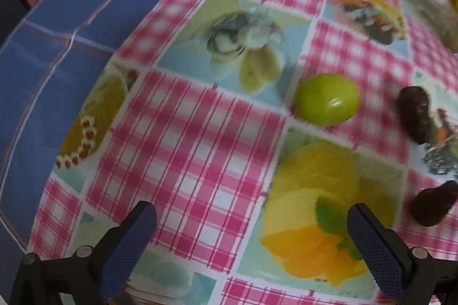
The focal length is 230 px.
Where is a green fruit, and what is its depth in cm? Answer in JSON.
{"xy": [327, 99], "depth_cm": 14.5}
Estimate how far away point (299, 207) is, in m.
0.151
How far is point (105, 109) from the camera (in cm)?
16.2
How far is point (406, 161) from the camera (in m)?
0.170
